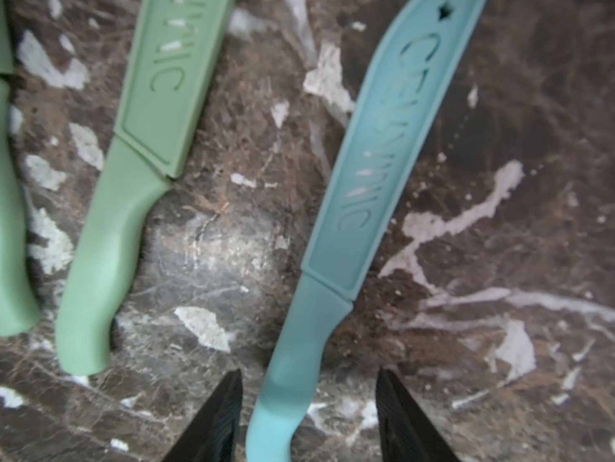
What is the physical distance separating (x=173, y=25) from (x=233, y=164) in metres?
0.035

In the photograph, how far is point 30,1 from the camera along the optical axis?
0.076 metres

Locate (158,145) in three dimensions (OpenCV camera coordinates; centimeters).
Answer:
(-4.3, -2.3, 8.0)

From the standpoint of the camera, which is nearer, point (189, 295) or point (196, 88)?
point (196, 88)

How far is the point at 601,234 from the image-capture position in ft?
0.262

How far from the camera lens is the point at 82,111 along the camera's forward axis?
0.277 feet

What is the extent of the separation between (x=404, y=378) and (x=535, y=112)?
0.087 m

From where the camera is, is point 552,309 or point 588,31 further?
point 552,309

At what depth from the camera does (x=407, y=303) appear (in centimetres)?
9.3

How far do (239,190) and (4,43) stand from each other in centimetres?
7.5

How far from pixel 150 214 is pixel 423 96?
0.088 metres

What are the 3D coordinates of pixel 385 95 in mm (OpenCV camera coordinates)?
(19, -31, 69)

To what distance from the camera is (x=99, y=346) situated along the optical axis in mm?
103

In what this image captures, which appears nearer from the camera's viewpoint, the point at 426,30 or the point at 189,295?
the point at 426,30

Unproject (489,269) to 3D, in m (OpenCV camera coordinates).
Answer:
(0.056, 0.011, 0.086)

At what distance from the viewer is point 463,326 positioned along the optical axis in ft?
0.306

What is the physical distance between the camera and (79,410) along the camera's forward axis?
0.128 metres

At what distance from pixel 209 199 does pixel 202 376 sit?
69 millimetres

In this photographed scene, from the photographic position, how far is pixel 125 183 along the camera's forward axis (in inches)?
3.24

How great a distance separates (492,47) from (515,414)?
114mm

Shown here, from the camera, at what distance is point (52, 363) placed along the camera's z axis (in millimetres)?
121
